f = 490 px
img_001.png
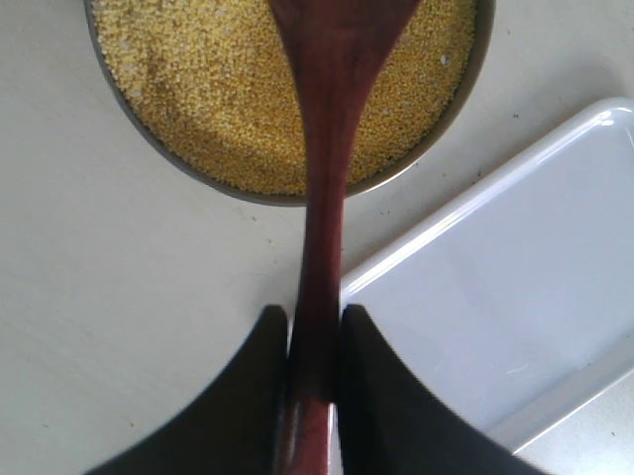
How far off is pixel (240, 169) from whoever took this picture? 8.0 inches
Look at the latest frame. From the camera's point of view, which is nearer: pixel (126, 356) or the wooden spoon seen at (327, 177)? The wooden spoon seen at (327, 177)
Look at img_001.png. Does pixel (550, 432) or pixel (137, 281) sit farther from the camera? Pixel (550, 432)
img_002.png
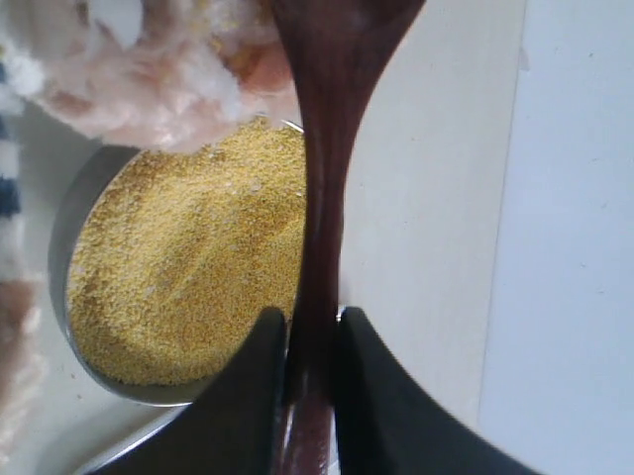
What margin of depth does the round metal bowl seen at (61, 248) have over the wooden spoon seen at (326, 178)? 3.2 inches
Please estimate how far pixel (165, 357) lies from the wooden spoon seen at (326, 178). 6.7 inches
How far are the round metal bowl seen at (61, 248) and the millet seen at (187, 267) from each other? 2.6 inches
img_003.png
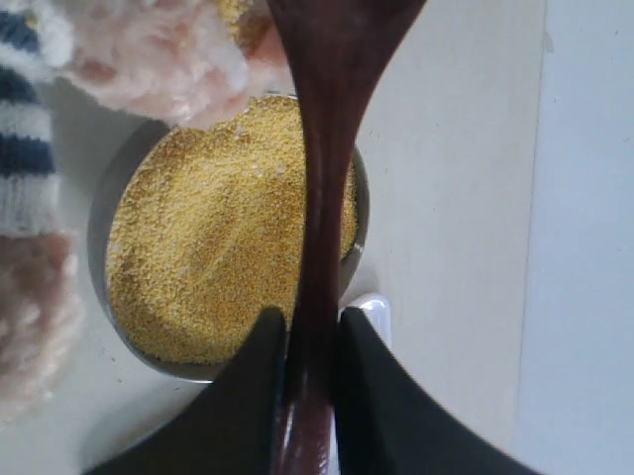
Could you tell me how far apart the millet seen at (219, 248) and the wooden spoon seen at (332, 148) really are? 6.3 inches
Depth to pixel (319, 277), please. 4.1 inches
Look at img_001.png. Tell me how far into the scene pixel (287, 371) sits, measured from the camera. 4.0 inches
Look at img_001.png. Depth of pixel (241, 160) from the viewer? 8.0 inches
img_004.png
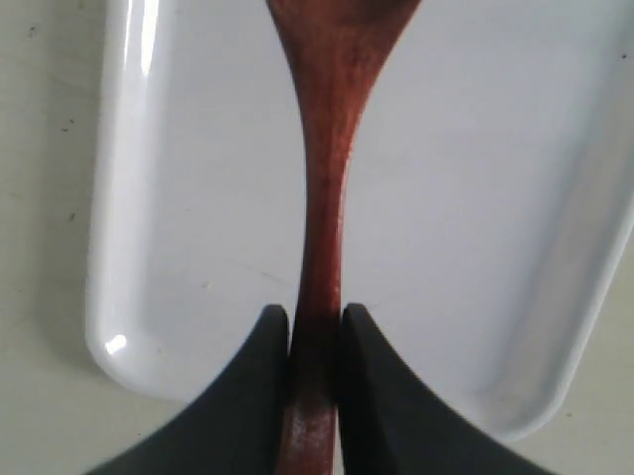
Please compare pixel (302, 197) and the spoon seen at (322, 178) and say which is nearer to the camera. The spoon seen at (322, 178)
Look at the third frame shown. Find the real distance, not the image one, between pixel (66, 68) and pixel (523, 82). 18.3 inches
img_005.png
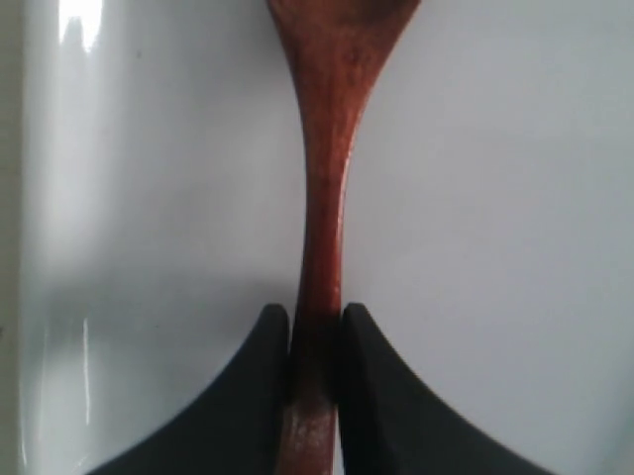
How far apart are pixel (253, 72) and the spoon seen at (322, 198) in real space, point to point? 1.4 inches
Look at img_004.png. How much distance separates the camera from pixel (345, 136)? 3.9 inches
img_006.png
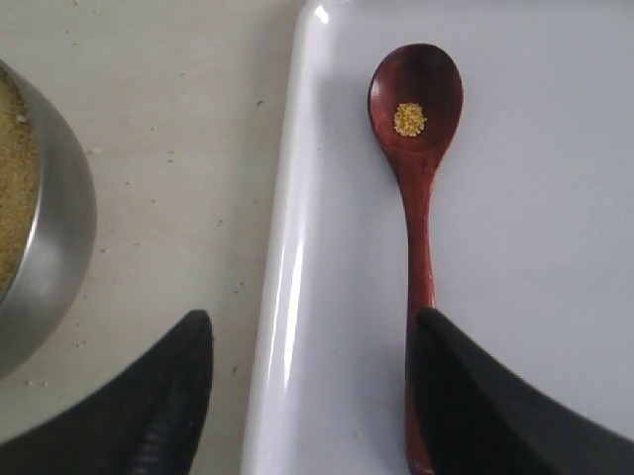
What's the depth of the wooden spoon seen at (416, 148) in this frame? 8.6 inches
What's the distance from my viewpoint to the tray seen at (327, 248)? 8.6 inches
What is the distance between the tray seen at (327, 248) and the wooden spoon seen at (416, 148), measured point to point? 2.4 inches
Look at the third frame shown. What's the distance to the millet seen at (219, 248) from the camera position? 9.8 inches
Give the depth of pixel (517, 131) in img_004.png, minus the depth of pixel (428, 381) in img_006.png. 3.1 inches
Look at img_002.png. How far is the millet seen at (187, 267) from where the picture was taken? 9.5 inches
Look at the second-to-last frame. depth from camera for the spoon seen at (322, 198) 4.0 inches
